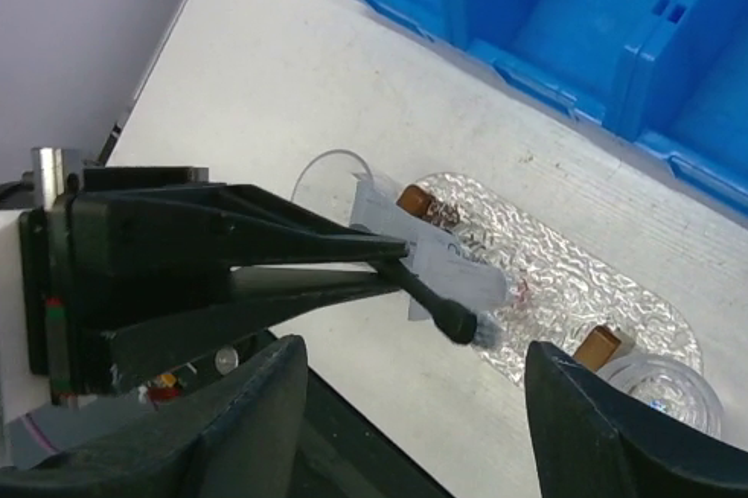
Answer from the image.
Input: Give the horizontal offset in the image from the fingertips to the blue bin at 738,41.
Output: right: 9.0 inches
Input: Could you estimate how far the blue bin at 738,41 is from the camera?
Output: 16.9 inches
